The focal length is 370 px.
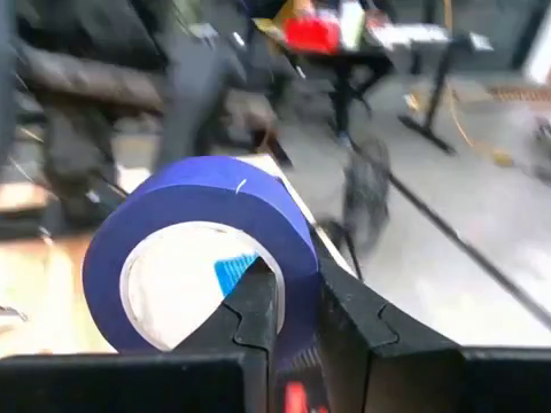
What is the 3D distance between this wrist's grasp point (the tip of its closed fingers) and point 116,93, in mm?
116

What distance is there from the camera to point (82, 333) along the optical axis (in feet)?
1.552

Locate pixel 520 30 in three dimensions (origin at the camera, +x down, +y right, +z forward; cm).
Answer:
(-212.1, 294.3, 454.3)

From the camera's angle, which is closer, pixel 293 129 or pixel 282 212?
pixel 282 212

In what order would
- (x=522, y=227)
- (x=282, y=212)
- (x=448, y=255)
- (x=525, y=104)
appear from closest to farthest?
1. (x=282, y=212)
2. (x=448, y=255)
3. (x=522, y=227)
4. (x=525, y=104)

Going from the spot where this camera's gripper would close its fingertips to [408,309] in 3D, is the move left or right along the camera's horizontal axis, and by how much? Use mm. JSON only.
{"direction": "right", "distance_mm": 577}

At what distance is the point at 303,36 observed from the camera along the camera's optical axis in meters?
2.423

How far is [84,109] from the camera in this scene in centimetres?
16.9

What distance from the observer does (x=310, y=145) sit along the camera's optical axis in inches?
122.65

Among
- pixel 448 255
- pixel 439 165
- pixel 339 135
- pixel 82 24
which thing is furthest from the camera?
pixel 339 135

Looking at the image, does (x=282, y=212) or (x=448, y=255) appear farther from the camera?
(x=448, y=255)

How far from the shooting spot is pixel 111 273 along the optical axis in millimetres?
93

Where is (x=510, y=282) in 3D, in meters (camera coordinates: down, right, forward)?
(0.378, 1.160, 1.871)

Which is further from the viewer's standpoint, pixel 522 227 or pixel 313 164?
pixel 313 164

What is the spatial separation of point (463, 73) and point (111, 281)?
559.7 cm

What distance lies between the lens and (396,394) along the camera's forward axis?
0.176 feet

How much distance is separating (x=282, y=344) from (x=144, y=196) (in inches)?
2.06

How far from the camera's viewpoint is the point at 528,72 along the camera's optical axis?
4671mm

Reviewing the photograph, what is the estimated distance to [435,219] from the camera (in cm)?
229.4

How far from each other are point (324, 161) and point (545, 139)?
228.4 cm

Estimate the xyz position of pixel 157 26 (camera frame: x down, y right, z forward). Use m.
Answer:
(-0.082, -0.054, 0.166)

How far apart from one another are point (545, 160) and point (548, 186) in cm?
51.2

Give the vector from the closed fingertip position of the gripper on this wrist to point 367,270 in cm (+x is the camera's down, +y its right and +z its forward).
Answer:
(29.5, 44.7, 173.5)

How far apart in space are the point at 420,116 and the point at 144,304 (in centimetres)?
415.3

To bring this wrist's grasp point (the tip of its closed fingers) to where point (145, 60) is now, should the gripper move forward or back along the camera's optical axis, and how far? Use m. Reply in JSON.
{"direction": "forward", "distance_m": 0.056}

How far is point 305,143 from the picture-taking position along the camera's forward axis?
3.131 metres

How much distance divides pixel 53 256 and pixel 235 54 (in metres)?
0.551
